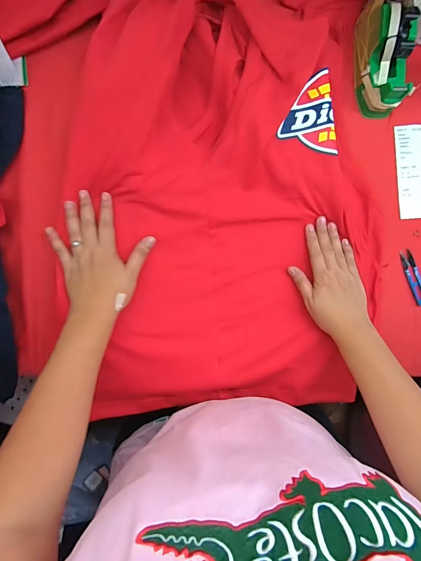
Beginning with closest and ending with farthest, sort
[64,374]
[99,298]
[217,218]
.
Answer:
1. [64,374]
2. [99,298]
3. [217,218]

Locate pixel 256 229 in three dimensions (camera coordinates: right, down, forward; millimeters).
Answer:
(77, -86, 496)

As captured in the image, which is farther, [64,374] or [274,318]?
[274,318]

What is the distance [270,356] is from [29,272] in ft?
1.296

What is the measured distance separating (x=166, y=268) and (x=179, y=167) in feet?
0.513

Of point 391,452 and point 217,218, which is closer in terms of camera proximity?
point 391,452

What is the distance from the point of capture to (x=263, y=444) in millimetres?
322

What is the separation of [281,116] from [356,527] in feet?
1.520

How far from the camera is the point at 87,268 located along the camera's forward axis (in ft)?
1.486

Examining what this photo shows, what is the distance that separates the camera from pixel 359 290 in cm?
47.6

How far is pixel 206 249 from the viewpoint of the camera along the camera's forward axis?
49.1 centimetres

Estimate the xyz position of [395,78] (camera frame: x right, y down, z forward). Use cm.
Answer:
(30.2, -33.1, 46.0)

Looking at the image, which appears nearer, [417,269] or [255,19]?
[255,19]

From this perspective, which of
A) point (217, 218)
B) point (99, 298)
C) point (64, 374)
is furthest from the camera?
point (217, 218)

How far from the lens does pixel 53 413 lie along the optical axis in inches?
14.24

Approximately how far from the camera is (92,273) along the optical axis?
45.0 cm

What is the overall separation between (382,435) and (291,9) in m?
0.669

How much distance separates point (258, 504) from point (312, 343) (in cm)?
28.5

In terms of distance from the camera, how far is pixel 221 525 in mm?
231

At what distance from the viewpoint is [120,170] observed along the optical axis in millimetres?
456

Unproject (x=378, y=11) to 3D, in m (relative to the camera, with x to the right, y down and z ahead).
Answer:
(0.263, -0.423, 0.436)

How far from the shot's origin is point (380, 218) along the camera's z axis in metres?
0.507

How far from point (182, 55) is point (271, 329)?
44.5 cm
